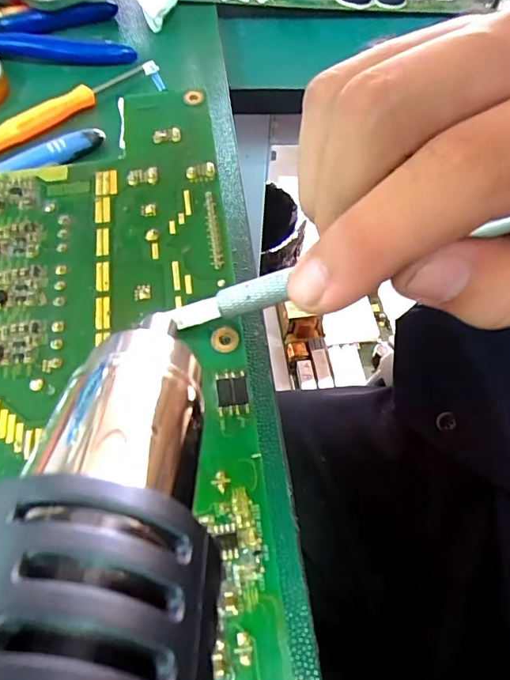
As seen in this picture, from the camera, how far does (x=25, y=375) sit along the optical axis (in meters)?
0.12

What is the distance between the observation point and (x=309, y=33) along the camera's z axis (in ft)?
1.34

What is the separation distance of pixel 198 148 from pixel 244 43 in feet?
1.02

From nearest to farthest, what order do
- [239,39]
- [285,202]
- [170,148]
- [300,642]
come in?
1. [300,642]
2. [170,148]
3. [239,39]
4. [285,202]

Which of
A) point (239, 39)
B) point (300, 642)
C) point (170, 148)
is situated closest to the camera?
point (300, 642)

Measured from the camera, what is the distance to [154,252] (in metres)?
0.14

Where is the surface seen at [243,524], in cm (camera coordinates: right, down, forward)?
(-0.3, 4.1, 10.6)

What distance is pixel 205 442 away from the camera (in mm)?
115

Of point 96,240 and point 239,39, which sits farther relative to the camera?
point 239,39

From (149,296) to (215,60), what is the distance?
291 millimetres

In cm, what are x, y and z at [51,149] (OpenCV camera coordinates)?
(-10.5, -9.9, 24.8)

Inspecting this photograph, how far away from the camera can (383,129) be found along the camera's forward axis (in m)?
0.10

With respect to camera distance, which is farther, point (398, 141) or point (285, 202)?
point (285, 202)

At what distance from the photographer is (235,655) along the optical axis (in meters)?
0.09

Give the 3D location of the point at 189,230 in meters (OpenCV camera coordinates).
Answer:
(-0.020, -0.033, 0.144)

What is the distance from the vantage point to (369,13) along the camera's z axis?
1.318ft

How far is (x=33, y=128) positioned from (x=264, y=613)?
0.889 feet

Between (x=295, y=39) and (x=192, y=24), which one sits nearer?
(x=192, y=24)

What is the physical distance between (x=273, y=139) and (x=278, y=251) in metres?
0.57

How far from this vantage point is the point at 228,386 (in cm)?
12.0

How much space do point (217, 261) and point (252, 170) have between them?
307 mm

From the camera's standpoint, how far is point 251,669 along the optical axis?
93 millimetres
